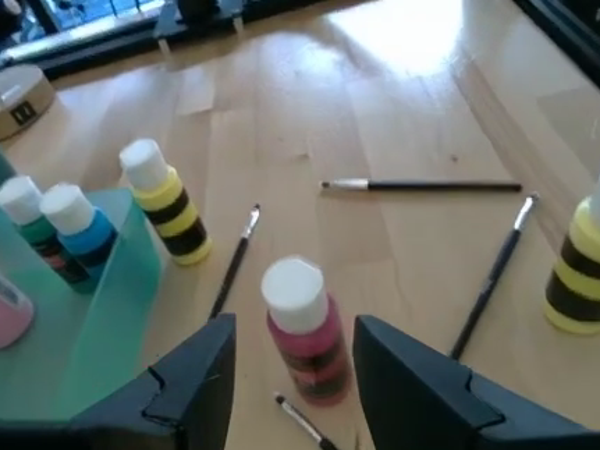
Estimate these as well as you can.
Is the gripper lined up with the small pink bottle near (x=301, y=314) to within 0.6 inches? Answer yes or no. No.
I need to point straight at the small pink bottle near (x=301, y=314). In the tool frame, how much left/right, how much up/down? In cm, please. 1.0 to the right, 3.1 down
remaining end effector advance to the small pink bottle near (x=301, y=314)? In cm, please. 7.0
